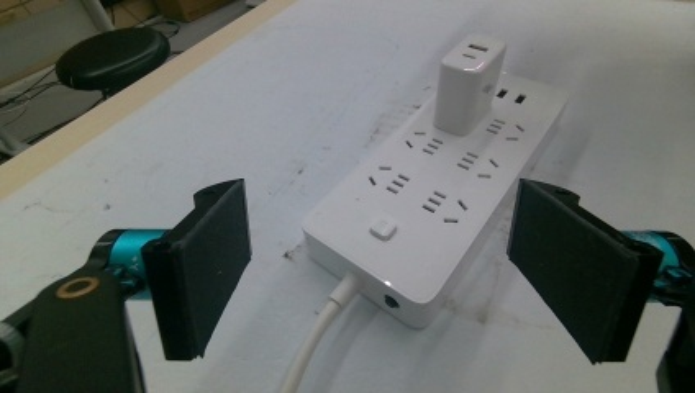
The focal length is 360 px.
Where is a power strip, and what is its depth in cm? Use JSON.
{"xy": [435, 203], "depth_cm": 20.6}
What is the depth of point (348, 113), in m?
0.323
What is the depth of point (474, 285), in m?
0.201
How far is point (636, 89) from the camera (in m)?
0.313
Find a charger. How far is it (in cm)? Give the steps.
Location: (466, 84)
Edges: (454, 132), (478, 37)
Size in pixels = √((478 - 454)² + (132 - 37)²) = 98 px
True size ≈ 6.2 cm
Distance = focal length × true size / size in pixels = 360 × 6.2 / 98 = 22.8 cm
